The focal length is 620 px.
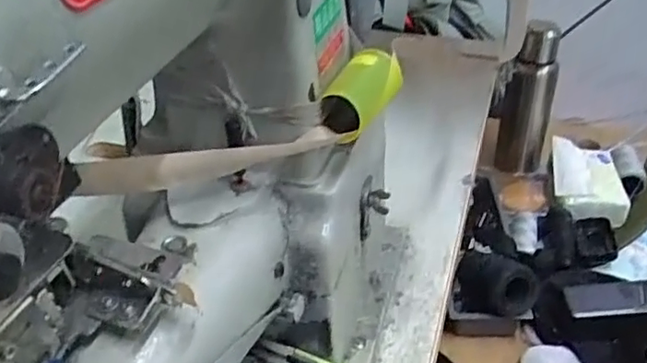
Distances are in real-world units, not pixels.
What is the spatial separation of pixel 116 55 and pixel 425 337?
1.223 feet

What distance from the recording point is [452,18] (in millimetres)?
1347

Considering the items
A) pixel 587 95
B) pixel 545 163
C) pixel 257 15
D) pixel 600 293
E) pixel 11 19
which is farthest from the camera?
pixel 587 95

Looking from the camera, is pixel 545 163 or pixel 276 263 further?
pixel 545 163

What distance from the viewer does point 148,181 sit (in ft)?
1.284

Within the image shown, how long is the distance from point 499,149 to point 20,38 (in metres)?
1.027

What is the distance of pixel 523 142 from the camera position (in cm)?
109.0

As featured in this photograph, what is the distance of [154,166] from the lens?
386mm

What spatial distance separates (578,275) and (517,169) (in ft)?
1.026

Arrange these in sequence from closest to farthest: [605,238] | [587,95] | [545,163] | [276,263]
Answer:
1. [276,263]
2. [605,238]
3. [545,163]
4. [587,95]

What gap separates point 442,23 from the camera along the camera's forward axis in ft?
4.386

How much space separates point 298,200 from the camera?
43.0cm

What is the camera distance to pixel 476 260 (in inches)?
33.57

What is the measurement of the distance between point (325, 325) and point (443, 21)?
40.36 inches

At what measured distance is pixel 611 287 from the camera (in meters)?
0.821

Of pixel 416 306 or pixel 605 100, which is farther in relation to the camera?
pixel 605 100

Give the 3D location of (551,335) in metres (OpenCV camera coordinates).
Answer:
(0.297, 0.201, 0.805)

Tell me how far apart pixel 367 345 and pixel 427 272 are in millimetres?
114

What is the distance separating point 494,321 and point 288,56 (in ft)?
1.748

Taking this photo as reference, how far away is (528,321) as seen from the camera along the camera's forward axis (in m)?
0.811

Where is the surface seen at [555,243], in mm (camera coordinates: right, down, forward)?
(346, 93, 925)

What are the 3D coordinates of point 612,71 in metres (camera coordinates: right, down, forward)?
(0.595, -0.227, 1.273)

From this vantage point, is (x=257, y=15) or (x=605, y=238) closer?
(x=257, y=15)
